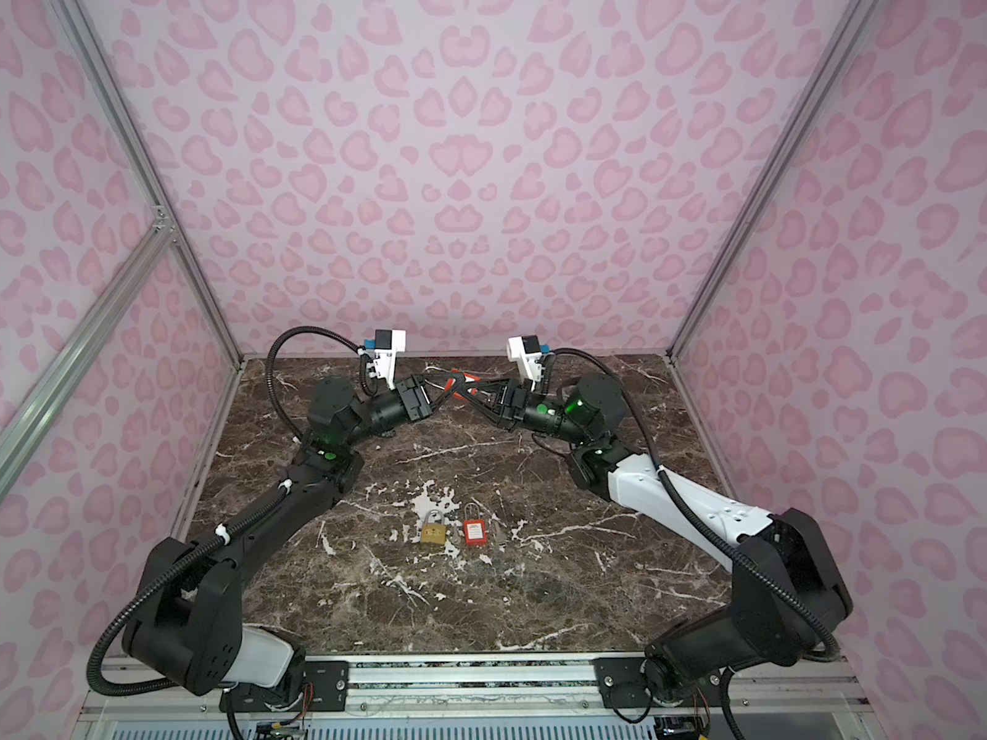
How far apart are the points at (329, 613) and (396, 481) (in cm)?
28.5
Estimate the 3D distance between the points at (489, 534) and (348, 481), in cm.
39.9
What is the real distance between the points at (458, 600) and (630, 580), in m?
0.32
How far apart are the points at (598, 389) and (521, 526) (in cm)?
42.0
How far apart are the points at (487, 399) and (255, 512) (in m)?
0.36
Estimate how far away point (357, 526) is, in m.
0.93
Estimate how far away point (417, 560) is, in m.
0.88
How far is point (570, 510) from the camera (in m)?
0.95
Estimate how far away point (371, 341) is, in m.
0.68
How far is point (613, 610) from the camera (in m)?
0.82
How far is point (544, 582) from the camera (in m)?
0.86
